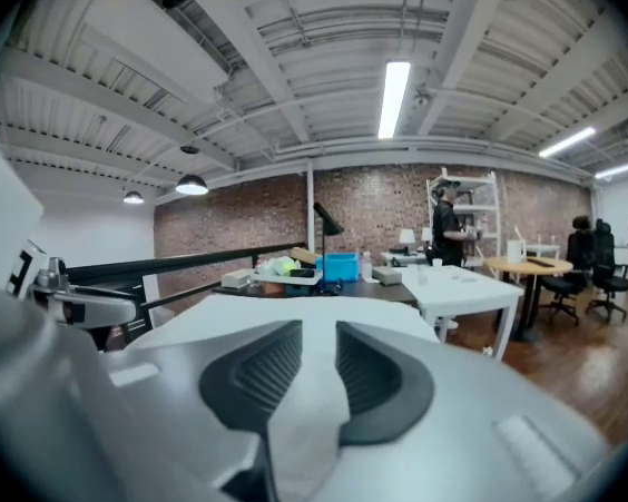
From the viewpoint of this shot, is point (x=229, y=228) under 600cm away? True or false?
True.
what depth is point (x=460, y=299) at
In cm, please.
60.0cm.
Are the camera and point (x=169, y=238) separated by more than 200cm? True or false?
True.
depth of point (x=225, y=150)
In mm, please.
It's 3005mm away.
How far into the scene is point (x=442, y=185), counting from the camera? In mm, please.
Approximately 1485mm.
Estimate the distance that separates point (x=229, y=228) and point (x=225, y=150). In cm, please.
It's about 173.8cm.
